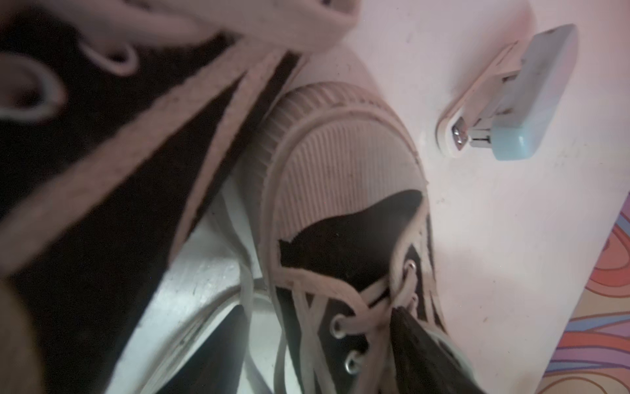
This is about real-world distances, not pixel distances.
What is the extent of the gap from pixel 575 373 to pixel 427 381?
2.060 feet

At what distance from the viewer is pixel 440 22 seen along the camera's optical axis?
0.14 metres

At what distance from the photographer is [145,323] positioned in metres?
0.10

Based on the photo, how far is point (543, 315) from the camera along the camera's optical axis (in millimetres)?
339

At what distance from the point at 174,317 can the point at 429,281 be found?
129mm

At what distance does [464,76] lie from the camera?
0.505ft

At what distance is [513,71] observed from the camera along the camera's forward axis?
0.14m

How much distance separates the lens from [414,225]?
4.07 inches

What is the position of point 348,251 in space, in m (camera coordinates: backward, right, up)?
(-0.088, 0.014, -0.021)

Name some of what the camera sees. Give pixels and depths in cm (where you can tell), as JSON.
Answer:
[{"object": "laces", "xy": [307, 307]}, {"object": "pale blue-grey stapler", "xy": [525, 102], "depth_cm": 12.2}]

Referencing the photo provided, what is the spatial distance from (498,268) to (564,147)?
0.15 metres

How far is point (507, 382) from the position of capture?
332 millimetres

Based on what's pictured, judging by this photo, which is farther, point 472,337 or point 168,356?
point 472,337

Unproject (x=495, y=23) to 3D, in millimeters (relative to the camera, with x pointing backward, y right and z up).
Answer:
(-155, 128, 113)

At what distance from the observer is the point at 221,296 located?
0.384 ft

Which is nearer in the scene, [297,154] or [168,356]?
[297,154]

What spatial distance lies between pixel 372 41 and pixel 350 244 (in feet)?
0.34

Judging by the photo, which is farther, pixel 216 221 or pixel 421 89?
pixel 421 89
